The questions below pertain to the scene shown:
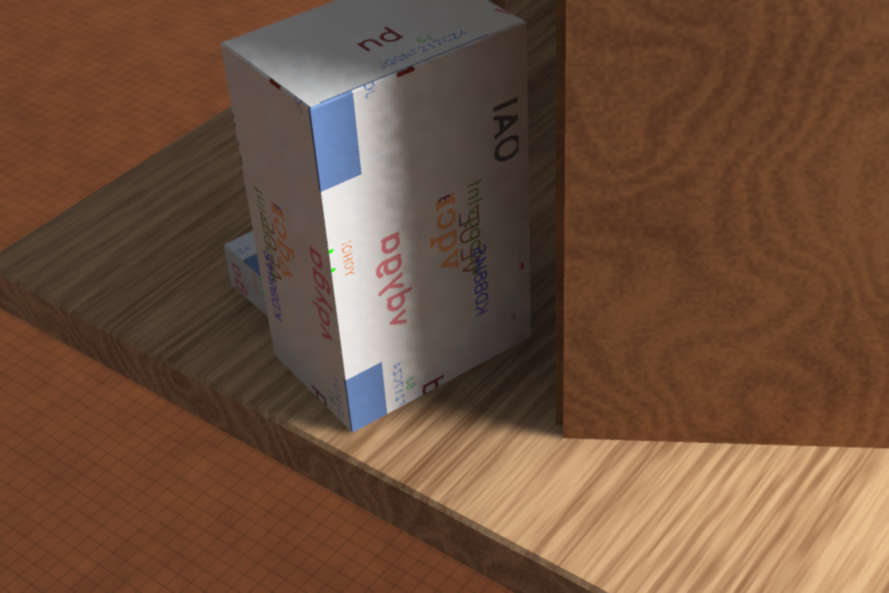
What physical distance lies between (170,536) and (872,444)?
133.4cm

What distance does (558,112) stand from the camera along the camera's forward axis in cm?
47.6

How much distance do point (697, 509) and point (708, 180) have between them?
0.137m

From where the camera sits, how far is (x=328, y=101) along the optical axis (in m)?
0.478

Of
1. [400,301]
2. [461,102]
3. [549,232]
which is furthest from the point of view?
[549,232]

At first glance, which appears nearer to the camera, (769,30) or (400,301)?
(769,30)

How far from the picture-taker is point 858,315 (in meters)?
0.511

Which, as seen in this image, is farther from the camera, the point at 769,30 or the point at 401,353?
the point at 401,353

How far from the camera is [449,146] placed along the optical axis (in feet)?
1.724

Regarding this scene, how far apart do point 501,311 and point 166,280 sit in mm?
178

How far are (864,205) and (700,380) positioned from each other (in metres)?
0.101

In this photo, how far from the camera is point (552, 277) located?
652 millimetres

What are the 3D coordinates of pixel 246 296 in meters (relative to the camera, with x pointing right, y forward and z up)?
(-0.095, 0.649, 0.000)

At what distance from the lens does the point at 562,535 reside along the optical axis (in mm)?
526

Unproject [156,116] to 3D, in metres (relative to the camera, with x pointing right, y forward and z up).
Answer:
(-0.553, 2.579, 0.345)

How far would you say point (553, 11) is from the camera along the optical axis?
0.866 meters

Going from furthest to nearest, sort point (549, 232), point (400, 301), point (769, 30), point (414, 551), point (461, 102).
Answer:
1. point (414, 551)
2. point (549, 232)
3. point (400, 301)
4. point (461, 102)
5. point (769, 30)

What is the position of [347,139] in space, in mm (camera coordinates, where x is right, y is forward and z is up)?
(-35, 492, 57)

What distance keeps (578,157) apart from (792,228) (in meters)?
0.083

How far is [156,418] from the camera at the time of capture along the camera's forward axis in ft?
6.316

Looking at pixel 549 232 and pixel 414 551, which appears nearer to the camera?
pixel 549 232

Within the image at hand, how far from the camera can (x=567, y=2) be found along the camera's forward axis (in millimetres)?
440

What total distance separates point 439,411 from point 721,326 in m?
0.132
